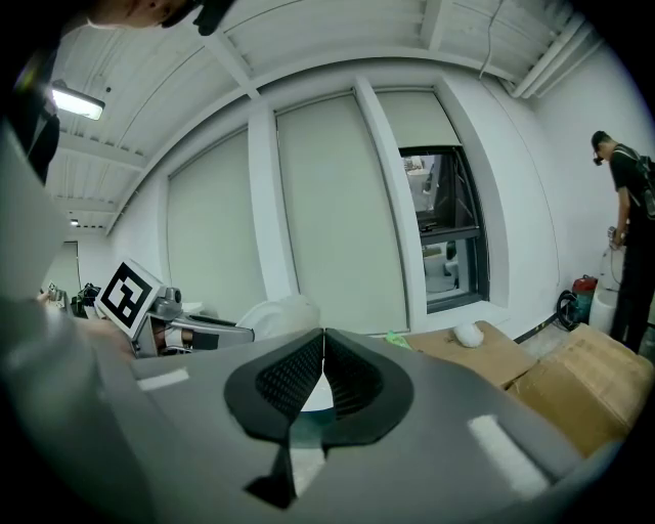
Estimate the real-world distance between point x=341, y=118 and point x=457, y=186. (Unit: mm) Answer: 1303
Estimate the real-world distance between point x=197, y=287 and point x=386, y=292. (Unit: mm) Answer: 1934
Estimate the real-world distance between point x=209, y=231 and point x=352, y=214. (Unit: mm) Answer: 1419
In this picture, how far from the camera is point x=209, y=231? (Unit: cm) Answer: 135.6
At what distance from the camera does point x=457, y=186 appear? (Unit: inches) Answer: 46.7
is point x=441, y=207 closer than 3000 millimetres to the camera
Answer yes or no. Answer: Yes.
